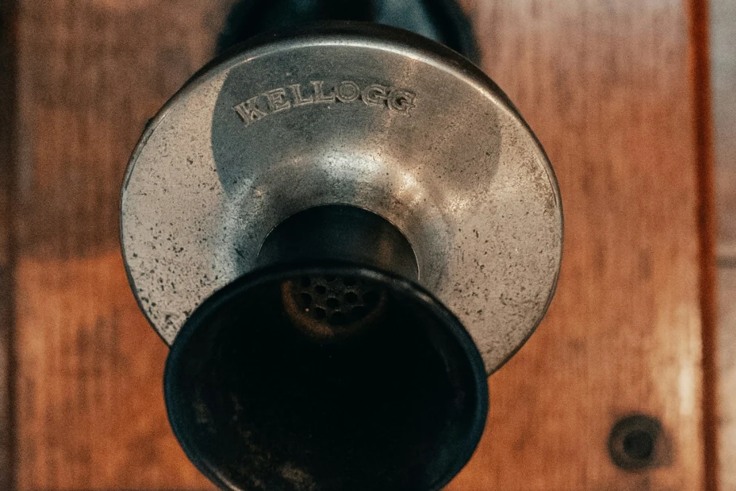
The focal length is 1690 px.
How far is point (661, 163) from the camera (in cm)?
48.7
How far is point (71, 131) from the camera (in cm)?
49.7
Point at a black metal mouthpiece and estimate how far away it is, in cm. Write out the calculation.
Location: (328, 375)
Opposite edges: (169, 360), (483, 390)
Apparent span = √((483 − 169)² + (390 − 360)²) = 315 px
Actual span ≈ 7.1 cm
Distance = focal length × actual span ÷ apparent span = 1690 × 7.1 ÷ 315 = 38.1 cm
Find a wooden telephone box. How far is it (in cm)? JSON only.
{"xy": [594, 456], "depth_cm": 48.7}
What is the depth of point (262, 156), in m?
0.399
